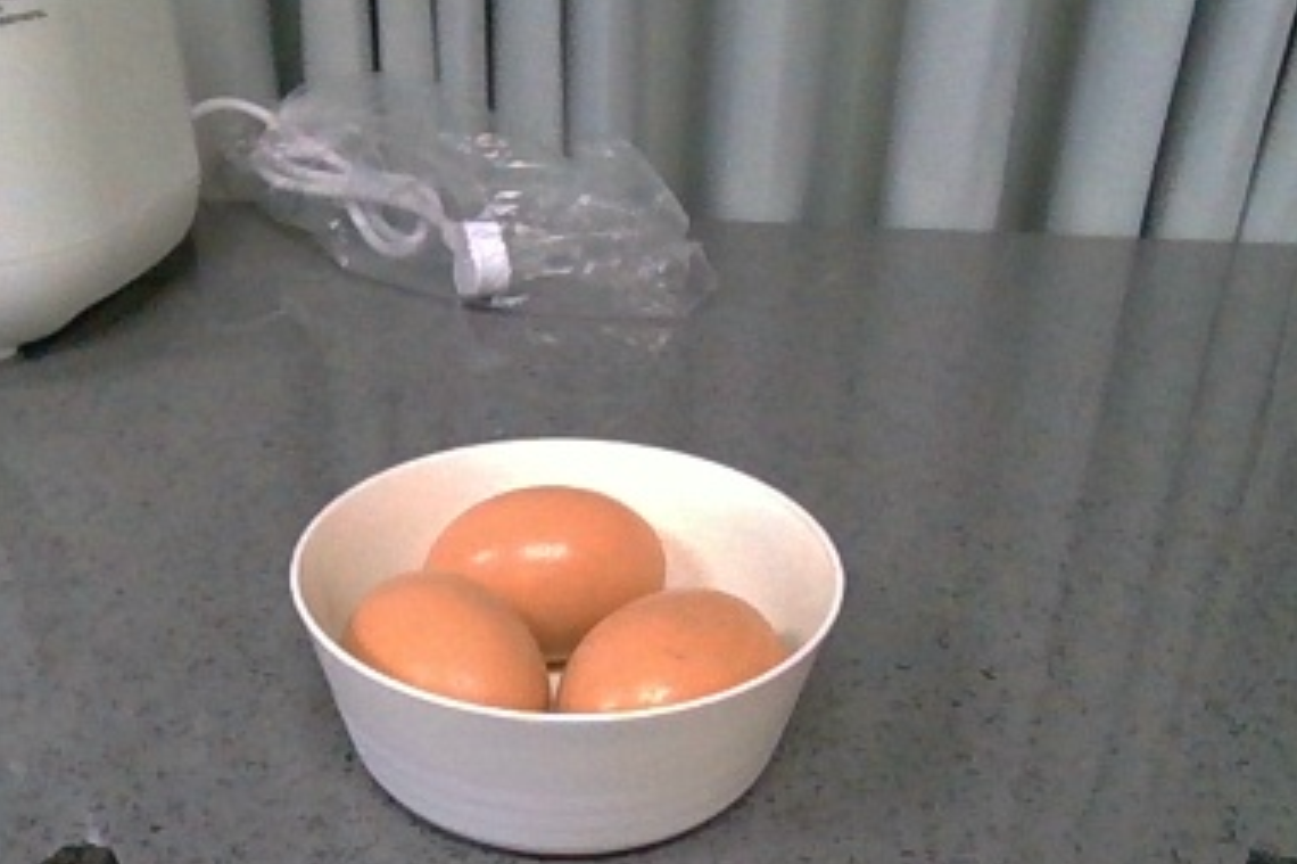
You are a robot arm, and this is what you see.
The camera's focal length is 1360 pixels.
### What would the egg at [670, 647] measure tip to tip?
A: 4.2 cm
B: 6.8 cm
A

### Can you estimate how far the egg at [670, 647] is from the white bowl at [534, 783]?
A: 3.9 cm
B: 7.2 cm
A

